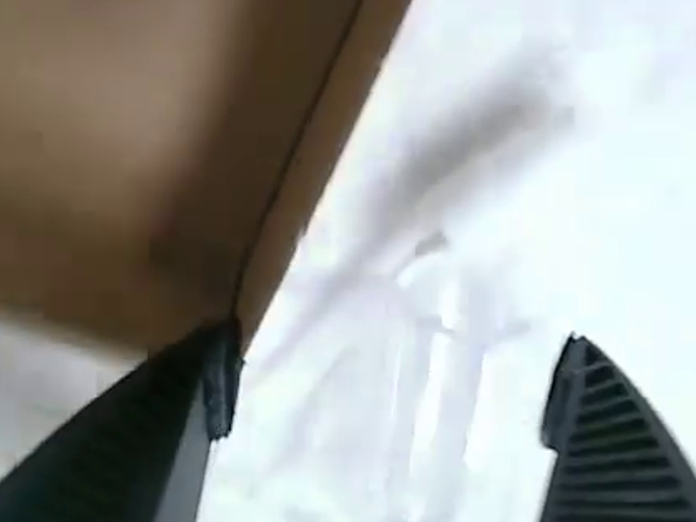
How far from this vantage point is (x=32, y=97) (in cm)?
18.3

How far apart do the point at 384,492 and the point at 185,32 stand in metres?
0.143

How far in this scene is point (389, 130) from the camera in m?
0.193

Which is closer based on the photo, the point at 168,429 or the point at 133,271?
the point at 168,429

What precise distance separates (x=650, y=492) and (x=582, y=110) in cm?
12.4

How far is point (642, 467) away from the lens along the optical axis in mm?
98

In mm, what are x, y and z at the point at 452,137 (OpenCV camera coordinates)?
(27, -32, 194)

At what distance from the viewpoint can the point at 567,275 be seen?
8.25 inches

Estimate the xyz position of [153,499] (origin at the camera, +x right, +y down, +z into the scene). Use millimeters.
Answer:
(-24, 30, 92)

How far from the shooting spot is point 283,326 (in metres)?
0.208

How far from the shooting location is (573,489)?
0.096m

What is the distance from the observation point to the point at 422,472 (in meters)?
0.225

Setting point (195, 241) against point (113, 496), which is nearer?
point (113, 496)

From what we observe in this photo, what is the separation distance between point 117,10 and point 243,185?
0.052 meters

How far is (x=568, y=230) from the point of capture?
206 mm

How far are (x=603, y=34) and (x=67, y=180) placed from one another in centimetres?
14.0

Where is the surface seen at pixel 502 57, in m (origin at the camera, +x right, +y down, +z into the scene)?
(0.038, -0.051, 0.190)

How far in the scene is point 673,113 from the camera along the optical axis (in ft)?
0.652

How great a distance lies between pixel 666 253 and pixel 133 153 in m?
0.145

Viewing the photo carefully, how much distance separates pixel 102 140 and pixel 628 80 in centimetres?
13.4

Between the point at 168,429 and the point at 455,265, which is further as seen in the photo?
the point at 455,265
